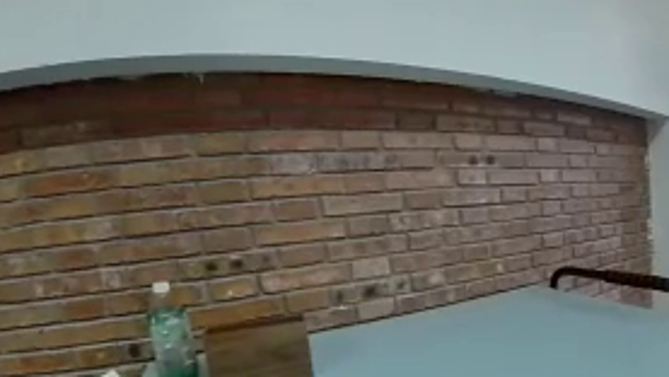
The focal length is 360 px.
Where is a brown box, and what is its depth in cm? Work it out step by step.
Location: (257, 351)
Opposite edges: (206, 362), (309, 345)
Span in the image = √((309 - 206)² + (362 - 345)²) = 104 px
True span ≈ 18.6 cm
Distance from the camera = focal length × true span / span in the image = 360 × 18.6 / 104 = 64.4 cm
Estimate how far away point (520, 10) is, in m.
0.969
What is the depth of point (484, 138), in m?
1.093
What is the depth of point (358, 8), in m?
0.772
